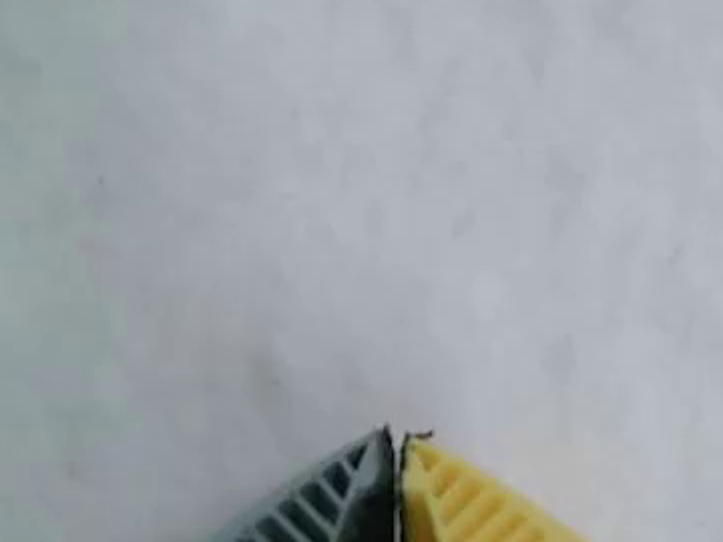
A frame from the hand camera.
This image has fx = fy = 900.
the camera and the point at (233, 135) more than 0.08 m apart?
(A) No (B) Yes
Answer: B
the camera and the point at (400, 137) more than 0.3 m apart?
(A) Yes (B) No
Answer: B
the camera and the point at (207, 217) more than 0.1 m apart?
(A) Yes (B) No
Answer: A
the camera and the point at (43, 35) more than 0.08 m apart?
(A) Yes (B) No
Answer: A
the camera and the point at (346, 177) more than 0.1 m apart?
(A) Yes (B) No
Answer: A
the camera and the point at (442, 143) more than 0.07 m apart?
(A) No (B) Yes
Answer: B
